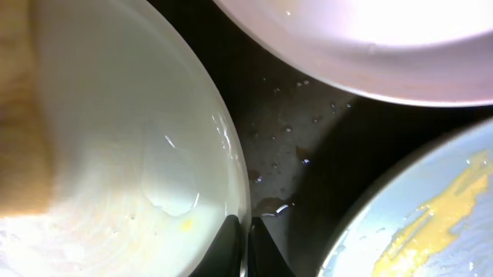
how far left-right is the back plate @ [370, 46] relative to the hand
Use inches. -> right by 1.8
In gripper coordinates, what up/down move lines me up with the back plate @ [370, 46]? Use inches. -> up by 2.5
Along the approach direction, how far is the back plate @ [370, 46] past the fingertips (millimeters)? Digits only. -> 24
